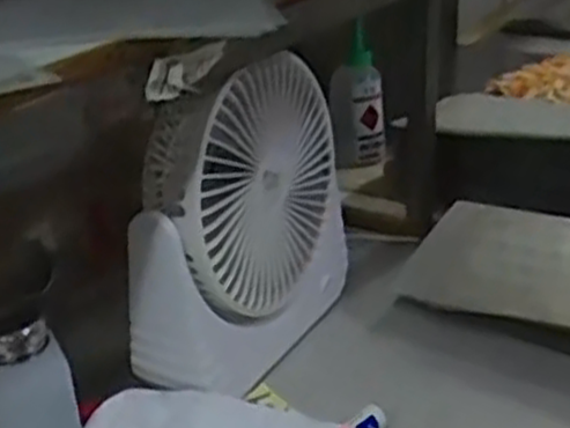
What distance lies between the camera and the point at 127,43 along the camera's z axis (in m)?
0.40

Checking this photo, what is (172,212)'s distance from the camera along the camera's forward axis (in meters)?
0.52

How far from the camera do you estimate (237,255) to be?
21.54 inches

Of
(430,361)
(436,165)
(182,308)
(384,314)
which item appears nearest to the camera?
(182,308)

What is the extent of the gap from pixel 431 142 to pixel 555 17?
121.6 centimetres

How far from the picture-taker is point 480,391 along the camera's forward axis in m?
0.58

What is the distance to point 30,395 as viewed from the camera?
0.49 meters

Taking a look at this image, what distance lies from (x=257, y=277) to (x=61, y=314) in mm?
208

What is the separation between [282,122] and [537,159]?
1.024ft

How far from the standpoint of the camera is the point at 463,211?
716 mm

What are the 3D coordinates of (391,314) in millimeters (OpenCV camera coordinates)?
(78, 74, 674)

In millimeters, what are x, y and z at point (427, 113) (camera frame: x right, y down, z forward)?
(111, -78, 718)

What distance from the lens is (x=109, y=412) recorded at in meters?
0.55

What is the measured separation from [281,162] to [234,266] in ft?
0.27

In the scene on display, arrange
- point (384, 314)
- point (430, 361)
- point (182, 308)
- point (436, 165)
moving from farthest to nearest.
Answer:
point (436, 165) → point (384, 314) → point (430, 361) → point (182, 308)

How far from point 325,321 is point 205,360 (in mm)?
137

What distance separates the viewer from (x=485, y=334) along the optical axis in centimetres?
62.3

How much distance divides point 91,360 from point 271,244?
0.20 meters

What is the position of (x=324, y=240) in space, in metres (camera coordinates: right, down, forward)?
(0.028, 0.018, 0.645)

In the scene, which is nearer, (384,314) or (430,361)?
(430,361)

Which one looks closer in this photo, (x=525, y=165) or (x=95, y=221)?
(x=95, y=221)

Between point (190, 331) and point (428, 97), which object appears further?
point (428, 97)

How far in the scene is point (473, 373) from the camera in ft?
1.94
